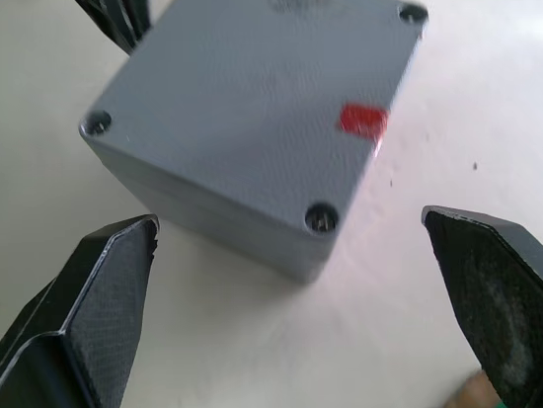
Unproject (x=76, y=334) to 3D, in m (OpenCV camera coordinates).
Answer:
(-0.031, 0.021, 0.059)

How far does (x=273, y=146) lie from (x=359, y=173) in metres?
0.02

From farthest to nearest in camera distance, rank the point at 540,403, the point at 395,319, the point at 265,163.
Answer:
the point at 395,319
the point at 265,163
the point at 540,403

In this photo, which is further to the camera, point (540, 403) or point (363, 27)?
point (363, 27)

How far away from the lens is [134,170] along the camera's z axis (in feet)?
0.34

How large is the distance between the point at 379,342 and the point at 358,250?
0.101 feet

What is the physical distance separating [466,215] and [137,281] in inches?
2.99

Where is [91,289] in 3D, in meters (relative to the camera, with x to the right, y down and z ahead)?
(-0.030, 0.014, 0.063)

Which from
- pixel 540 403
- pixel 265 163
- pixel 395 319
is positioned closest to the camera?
pixel 540 403

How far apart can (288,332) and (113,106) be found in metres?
0.09

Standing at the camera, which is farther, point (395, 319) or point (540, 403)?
point (395, 319)

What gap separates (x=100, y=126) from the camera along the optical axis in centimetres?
9.8

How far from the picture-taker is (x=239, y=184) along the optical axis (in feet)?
0.30

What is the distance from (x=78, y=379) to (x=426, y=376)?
0.10m

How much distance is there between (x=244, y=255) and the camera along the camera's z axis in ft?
0.44

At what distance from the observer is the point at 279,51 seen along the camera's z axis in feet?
0.35

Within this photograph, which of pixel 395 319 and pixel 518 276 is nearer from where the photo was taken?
pixel 518 276

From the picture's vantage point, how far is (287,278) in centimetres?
13.3

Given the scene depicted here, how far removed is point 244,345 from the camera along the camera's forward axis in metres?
0.12

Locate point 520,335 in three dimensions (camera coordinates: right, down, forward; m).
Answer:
(0.043, 0.023, 0.067)

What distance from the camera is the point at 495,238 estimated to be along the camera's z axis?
74 mm

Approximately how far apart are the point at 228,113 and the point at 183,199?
2.8 cm

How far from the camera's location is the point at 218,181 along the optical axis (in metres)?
0.09
